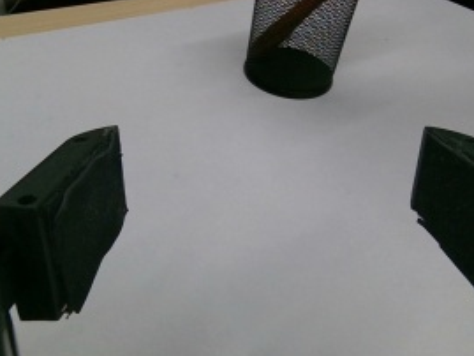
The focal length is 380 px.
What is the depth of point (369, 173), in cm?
26.9
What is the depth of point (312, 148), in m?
0.28
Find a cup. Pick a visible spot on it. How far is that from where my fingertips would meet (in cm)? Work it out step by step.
Where the fingertips would meet: pixel (278, 154), depth ≈ 11.2 cm
Cup: pixel (303, 11), depth ≈ 28.0 cm
Forward = object depth - fingertip depth = 28.0 - 11.2 = 16.8 cm
Right of the fingertips ≈ 3.4 cm
Down from the fingertips ≈ -10.2 cm
Distance = √(forward² + right² + down²) = √(16.8² + 3.4² + (-10.2)²) = 19.9 cm
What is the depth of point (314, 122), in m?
0.31
